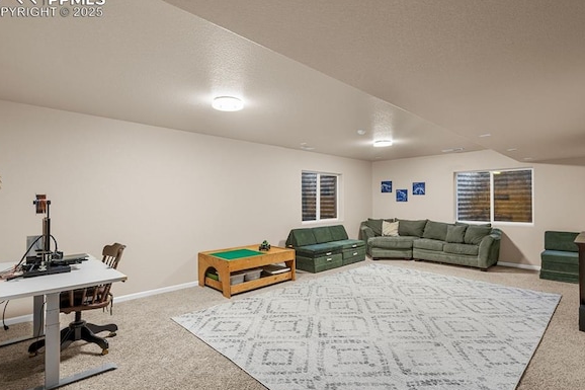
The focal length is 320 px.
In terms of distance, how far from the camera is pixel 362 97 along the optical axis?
340cm

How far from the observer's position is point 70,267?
2.84 m

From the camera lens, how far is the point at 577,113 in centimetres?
294

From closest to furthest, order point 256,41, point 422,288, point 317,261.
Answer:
point 256,41
point 422,288
point 317,261

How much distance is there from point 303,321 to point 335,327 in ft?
1.29

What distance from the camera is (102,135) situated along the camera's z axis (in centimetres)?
440

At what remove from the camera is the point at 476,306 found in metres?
4.06

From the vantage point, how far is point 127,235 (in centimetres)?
456

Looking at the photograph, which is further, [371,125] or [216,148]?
[216,148]

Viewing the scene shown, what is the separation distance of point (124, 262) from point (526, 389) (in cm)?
465

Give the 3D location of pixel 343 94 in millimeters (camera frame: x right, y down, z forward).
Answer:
(532, -1036, 3325)

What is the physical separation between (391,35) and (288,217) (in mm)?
5390

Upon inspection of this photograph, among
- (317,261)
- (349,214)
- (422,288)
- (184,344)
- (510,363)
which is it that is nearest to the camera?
(510,363)

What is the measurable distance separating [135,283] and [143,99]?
2.56 meters

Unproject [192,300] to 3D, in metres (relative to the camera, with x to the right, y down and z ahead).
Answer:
(-1.37, 1.45, 4.48)

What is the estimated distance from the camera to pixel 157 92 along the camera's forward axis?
335 cm

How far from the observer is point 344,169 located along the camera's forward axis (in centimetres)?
802

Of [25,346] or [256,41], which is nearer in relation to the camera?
[256,41]

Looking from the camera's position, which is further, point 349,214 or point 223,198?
point 349,214

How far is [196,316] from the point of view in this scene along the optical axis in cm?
384

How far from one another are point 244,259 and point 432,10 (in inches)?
161

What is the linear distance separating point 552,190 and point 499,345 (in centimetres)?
461

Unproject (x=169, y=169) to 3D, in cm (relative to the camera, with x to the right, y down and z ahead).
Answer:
(-188, -39, 500)
